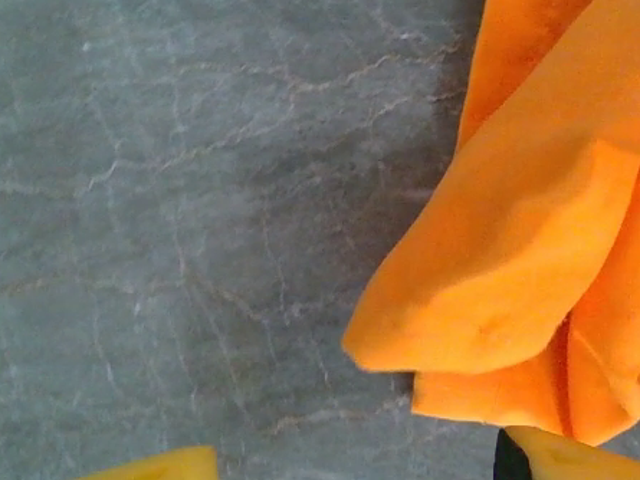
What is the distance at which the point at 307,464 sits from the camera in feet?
0.48

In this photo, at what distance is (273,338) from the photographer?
14.2cm

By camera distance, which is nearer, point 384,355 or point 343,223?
point 384,355

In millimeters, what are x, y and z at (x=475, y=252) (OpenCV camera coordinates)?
(25, 2, 90)

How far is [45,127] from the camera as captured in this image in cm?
13.5

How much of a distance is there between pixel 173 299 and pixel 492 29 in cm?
9.9

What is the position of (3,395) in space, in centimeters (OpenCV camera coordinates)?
(-7.8, 3.8, 14.2)

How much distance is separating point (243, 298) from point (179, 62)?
58mm

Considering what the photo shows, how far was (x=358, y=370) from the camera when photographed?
0.14 metres

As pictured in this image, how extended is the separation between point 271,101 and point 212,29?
0.02 metres

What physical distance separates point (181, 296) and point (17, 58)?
0.07 m

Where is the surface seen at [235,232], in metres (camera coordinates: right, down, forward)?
(-0.020, -0.002, 0.139)

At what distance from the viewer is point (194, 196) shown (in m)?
0.14

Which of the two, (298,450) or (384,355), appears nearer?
(384,355)

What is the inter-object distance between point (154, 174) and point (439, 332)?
0.08 metres

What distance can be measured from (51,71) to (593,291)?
0.426 feet

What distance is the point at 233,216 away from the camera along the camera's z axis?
13.9cm

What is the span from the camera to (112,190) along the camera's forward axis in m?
0.14

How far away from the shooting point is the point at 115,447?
144 millimetres

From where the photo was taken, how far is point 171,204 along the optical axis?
5.42 inches
